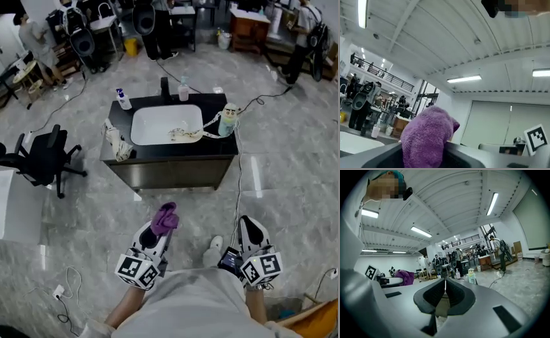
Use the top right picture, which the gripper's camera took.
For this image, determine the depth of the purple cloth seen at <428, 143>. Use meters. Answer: Roughly 0.06 meters.
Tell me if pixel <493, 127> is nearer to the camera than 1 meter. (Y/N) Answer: N
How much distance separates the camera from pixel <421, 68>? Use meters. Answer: I'd estimate 3.52 meters.
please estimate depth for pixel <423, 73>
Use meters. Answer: 3.65 meters from the camera.
